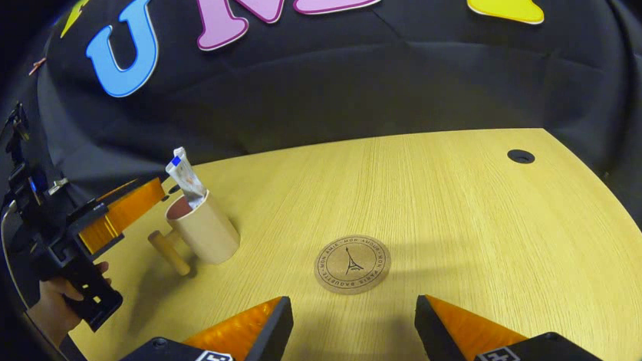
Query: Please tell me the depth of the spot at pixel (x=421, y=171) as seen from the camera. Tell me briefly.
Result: Estimated at 15.7 inches.
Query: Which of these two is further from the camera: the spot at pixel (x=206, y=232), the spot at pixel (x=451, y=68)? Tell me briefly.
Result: The spot at pixel (x=451, y=68).
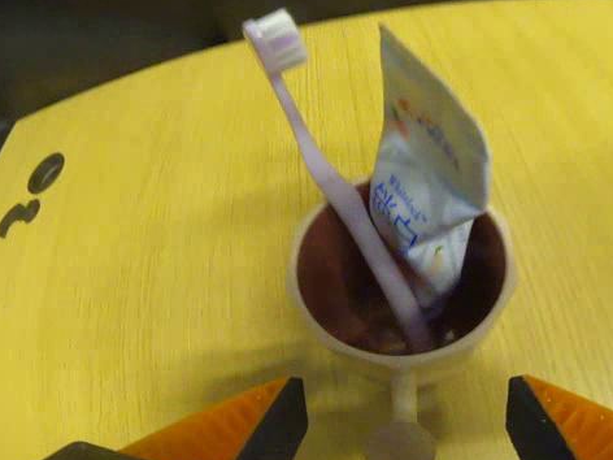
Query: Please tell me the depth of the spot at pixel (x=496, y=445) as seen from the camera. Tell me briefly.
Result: Estimated at 6.5 inches.
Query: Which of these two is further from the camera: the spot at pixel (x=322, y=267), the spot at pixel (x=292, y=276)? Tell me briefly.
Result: The spot at pixel (x=322, y=267).
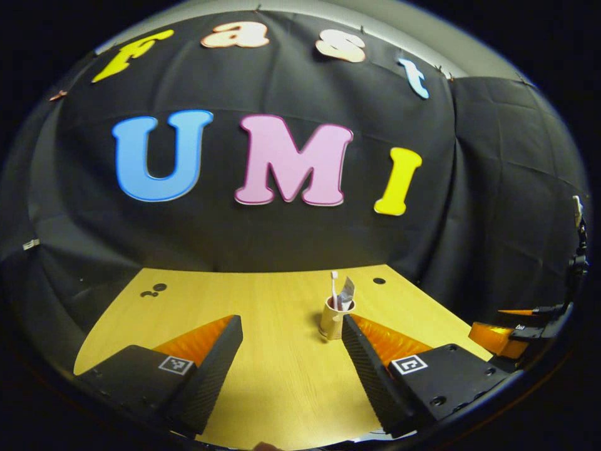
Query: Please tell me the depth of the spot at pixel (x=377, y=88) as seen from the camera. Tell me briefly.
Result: Estimated at 19.1 inches.
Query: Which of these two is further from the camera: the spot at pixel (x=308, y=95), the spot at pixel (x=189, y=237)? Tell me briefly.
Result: The spot at pixel (x=189, y=237).
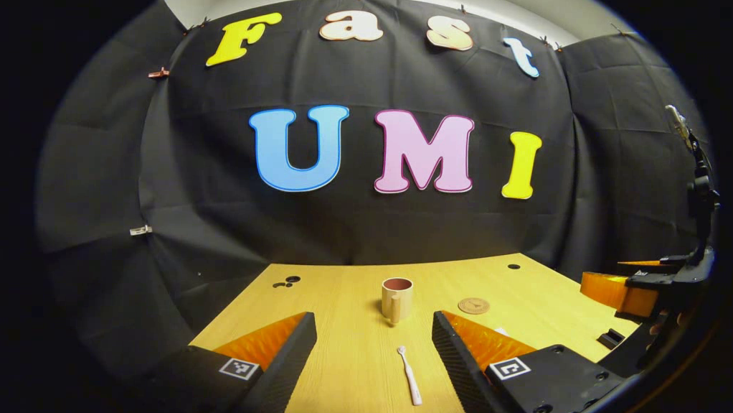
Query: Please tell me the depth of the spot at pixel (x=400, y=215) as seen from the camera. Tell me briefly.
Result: Estimated at 31.7 inches.
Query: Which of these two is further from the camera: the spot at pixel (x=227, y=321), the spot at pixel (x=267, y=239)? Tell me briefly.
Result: The spot at pixel (x=267, y=239).
